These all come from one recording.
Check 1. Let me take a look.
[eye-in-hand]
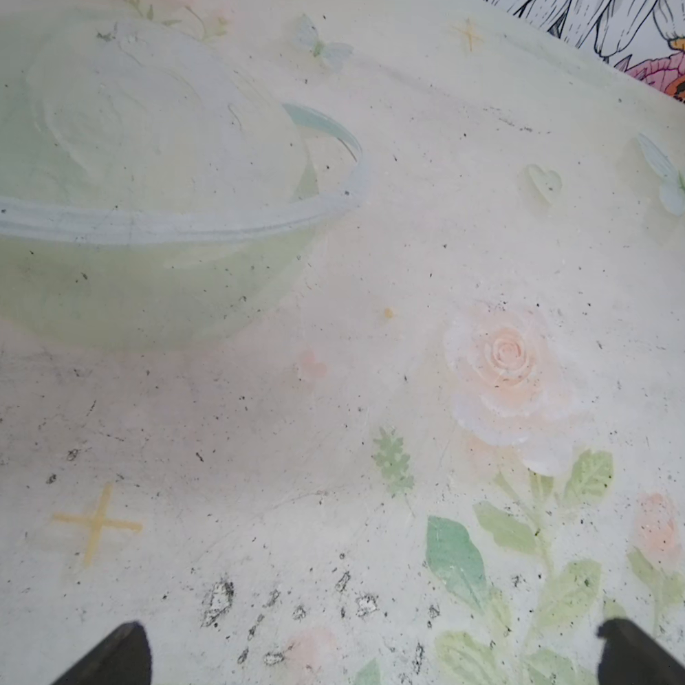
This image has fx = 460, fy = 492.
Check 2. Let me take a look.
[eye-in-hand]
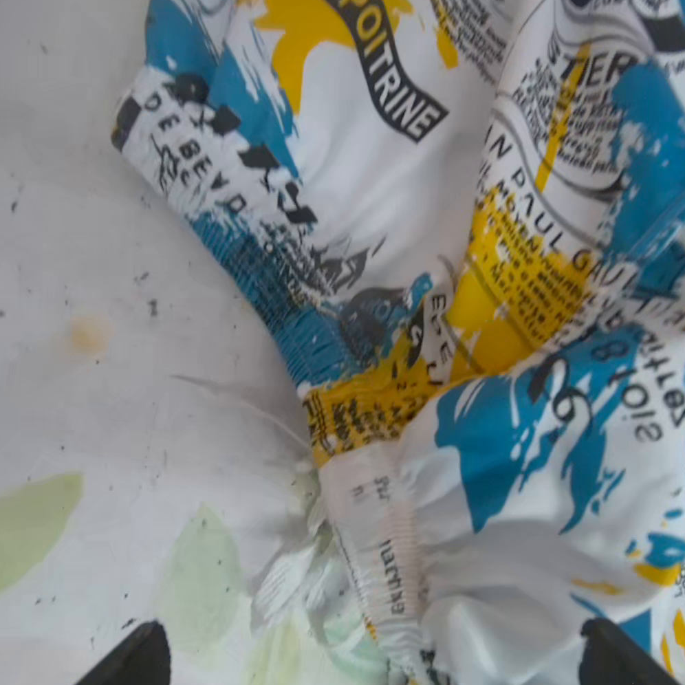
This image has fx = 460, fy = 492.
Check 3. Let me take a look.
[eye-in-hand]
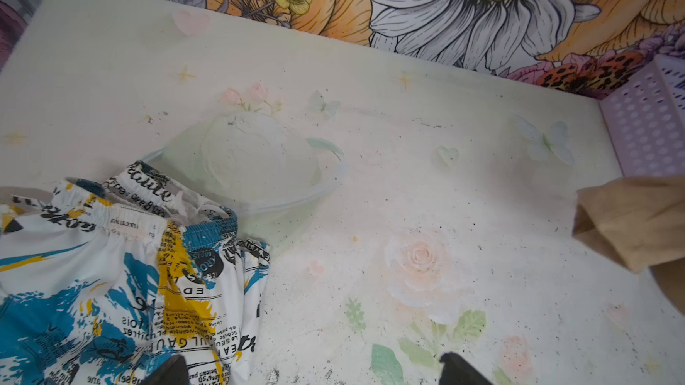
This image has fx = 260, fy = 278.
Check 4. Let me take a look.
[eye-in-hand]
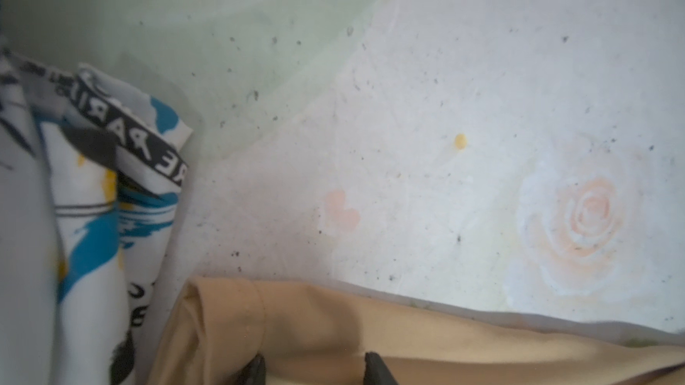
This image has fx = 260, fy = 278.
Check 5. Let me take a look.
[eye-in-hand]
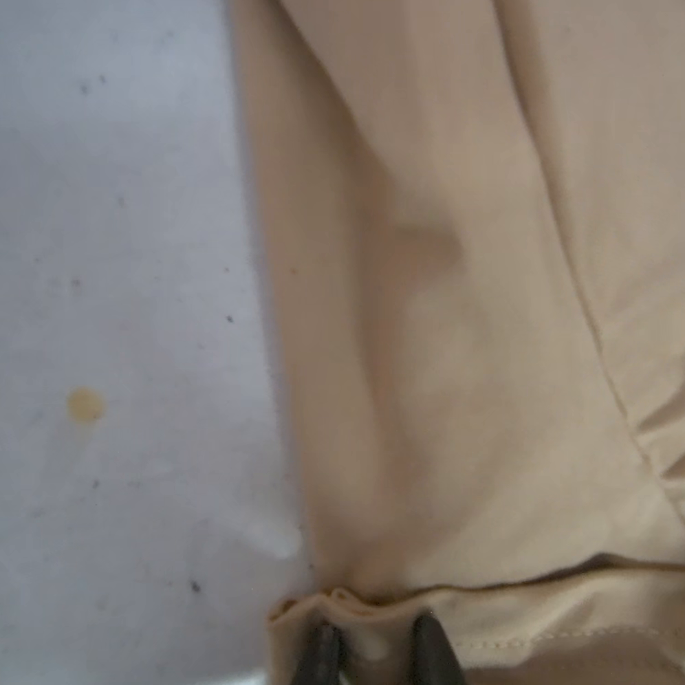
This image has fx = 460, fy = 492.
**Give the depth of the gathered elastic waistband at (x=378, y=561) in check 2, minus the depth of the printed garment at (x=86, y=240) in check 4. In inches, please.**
3.4 in

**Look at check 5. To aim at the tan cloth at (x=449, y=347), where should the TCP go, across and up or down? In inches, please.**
right by 0.6 in; up by 2.2 in

